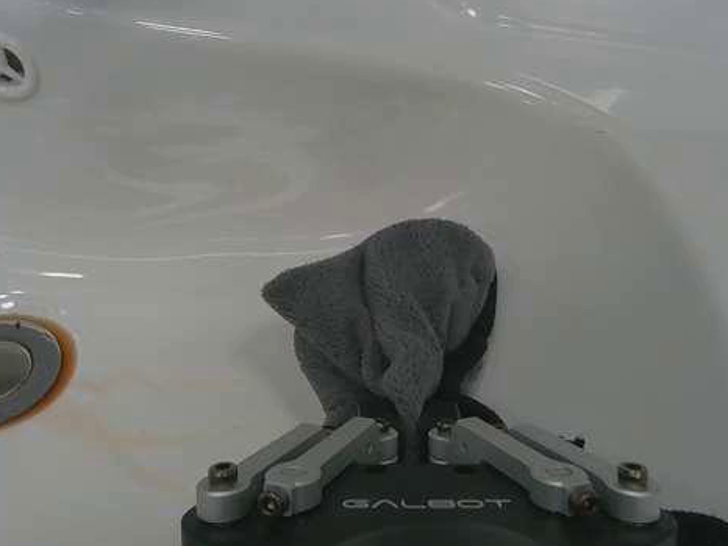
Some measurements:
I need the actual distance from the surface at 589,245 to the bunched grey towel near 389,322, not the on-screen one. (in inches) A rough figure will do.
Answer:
3in
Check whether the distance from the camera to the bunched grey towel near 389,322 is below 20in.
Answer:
yes
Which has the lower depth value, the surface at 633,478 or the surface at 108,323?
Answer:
the surface at 633,478
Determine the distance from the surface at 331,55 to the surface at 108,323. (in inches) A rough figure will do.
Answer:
6in
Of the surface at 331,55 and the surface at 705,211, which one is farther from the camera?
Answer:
the surface at 331,55
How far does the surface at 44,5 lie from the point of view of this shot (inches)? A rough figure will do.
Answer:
10in
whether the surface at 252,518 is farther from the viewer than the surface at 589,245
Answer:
no
